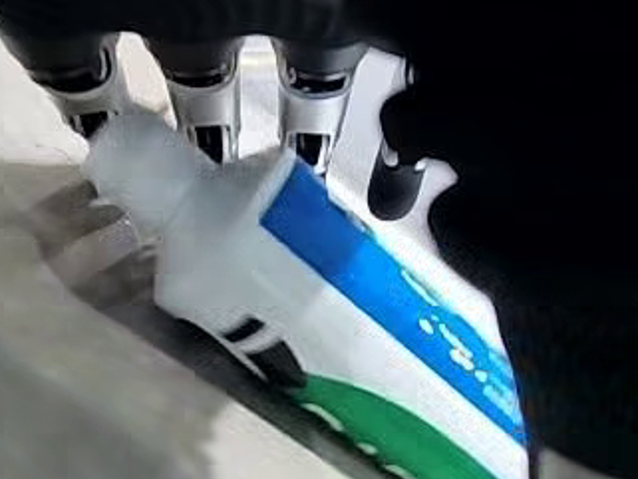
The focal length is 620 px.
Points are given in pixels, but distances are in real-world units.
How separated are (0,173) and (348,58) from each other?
79 millimetres

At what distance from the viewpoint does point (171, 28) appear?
8.2 centimetres

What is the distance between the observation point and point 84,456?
10.3cm

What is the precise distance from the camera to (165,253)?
0.11m

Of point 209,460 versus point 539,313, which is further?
point 209,460

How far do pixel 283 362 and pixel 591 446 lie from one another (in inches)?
2.49

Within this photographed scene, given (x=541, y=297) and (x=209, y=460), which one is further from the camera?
(x=209, y=460)

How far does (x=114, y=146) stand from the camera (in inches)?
4.65

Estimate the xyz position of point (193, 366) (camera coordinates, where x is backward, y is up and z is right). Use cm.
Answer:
(-12.6, -2.7, -2.6)

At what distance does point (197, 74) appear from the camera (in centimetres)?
12.9

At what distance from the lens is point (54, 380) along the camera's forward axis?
10.1 cm

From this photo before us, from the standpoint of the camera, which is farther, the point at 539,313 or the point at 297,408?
the point at 297,408

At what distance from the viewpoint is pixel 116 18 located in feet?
0.26

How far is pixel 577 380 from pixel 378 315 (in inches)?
2.29

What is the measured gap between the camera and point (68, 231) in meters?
0.14

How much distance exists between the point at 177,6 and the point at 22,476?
8.1 centimetres

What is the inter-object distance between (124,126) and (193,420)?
5.8 cm

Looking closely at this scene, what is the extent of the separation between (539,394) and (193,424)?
0.07 meters

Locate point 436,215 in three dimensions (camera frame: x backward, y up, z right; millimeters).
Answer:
(-68, 2, 12)

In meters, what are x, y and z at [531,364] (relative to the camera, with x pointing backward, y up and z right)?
(-0.063, -0.013, 0.021)

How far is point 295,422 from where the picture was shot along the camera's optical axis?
131 millimetres
